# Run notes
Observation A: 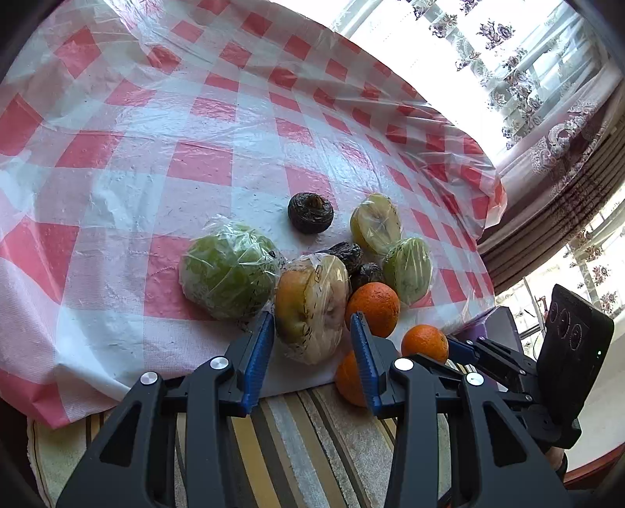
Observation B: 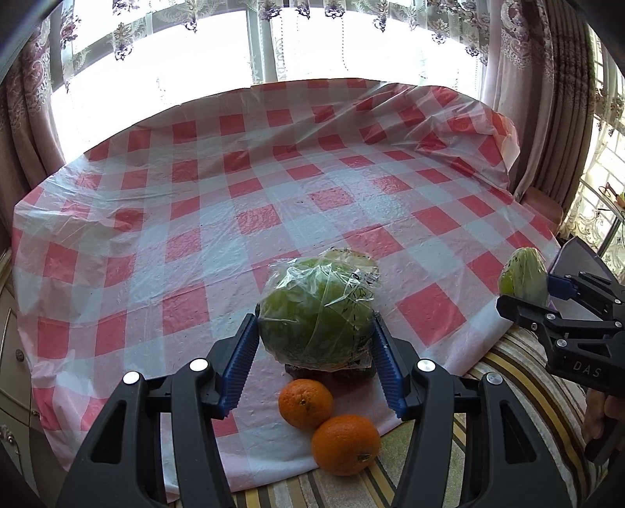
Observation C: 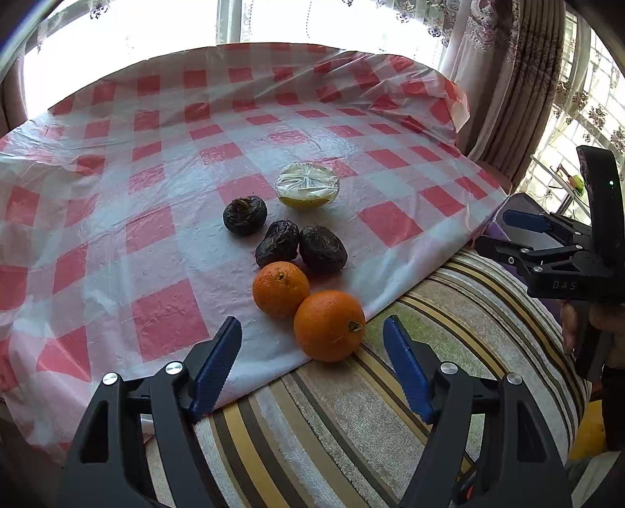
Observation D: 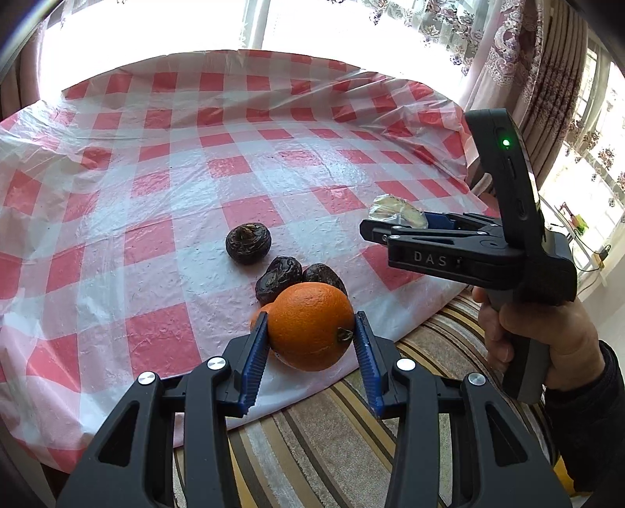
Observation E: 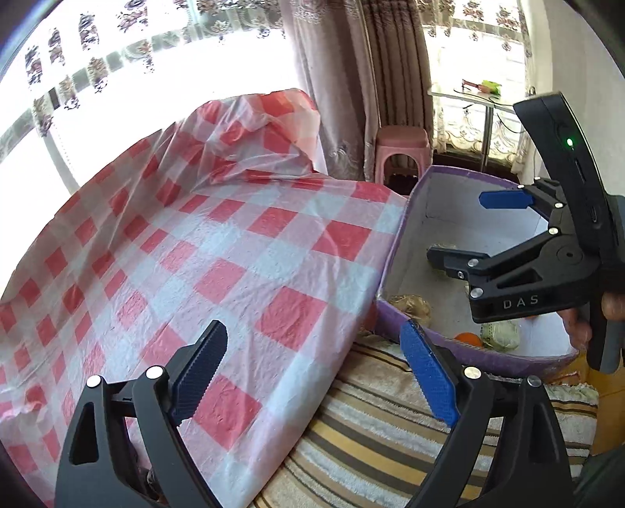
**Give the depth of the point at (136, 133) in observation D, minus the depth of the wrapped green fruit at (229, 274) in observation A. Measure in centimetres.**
19.8 cm

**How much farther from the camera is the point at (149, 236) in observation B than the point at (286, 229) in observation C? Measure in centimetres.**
14.8 cm

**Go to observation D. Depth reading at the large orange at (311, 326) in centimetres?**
roughly 10.2 cm

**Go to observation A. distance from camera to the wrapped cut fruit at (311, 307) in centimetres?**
roughly 11.0 cm

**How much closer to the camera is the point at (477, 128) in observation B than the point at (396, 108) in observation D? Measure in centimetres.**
15.1 cm

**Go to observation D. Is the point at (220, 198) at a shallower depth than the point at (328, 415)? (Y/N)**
N

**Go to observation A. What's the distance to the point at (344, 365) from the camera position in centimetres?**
roughly 13.6 cm

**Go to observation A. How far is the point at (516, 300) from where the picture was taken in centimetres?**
roughly 144.2 cm

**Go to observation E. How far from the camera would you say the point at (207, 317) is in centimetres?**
roughly 24.5 cm

